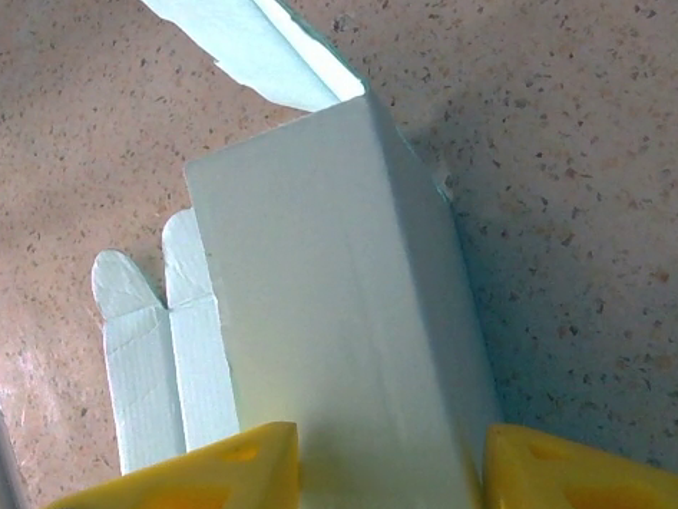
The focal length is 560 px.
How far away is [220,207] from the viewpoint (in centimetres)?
10.7

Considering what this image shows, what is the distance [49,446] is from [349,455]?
270 mm

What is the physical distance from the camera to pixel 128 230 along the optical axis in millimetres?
282

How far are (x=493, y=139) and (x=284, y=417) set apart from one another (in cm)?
12.5

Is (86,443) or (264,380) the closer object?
(264,380)

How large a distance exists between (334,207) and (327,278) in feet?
0.04

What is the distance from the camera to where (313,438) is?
0.10 meters

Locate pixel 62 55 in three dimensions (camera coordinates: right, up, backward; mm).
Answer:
(-154, 112, -323)

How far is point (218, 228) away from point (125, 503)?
51 mm

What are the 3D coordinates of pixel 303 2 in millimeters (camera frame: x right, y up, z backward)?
(-15, 105, -233)

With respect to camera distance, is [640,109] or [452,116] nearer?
[640,109]

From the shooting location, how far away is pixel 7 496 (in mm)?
326

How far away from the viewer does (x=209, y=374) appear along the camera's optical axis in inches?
9.62

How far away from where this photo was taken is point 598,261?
6.46 inches

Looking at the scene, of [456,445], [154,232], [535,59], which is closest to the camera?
[456,445]

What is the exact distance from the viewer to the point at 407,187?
0.343 ft

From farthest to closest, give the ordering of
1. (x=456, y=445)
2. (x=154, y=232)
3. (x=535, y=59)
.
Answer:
1. (x=154, y=232)
2. (x=535, y=59)
3. (x=456, y=445)

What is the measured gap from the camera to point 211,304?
0.809ft

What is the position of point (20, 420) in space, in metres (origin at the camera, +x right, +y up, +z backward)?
(-0.173, -0.090, -0.320)

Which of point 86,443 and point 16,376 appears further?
point 16,376

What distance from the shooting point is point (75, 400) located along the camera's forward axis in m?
0.29

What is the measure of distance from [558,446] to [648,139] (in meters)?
0.12

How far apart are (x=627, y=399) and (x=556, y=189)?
66 millimetres
